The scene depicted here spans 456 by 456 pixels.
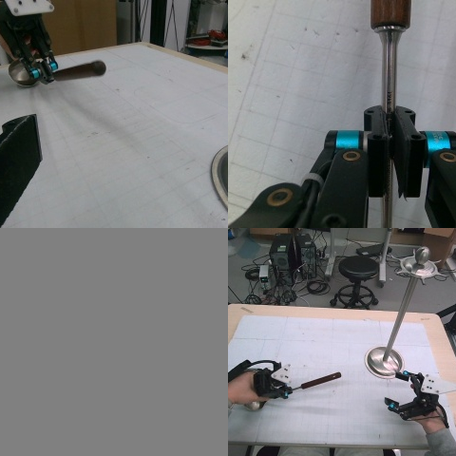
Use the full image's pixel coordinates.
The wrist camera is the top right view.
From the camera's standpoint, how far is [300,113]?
152 millimetres

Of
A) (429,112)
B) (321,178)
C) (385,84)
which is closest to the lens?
(321,178)

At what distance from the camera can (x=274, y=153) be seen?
15.3 centimetres

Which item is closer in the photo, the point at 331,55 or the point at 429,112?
the point at 429,112

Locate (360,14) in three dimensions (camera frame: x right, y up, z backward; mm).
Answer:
(14, 74, -152)

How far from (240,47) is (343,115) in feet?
0.326

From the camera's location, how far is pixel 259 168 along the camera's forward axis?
15.3cm

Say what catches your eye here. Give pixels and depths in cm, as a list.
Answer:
- handle [390,13]: 8.4 cm

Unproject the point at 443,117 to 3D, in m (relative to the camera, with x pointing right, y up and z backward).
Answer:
(0.067, -0.002, -0.130)

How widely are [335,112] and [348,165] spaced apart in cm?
8.4

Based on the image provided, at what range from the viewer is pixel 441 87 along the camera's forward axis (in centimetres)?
13.2

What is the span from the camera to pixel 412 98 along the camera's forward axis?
136mm

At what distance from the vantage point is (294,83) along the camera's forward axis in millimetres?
156

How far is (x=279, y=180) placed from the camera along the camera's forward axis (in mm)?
149

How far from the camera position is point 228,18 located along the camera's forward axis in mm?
177

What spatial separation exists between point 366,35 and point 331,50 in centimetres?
2.7

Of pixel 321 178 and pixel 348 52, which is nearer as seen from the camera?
pixel 321 178

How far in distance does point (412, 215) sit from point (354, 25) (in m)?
0.137
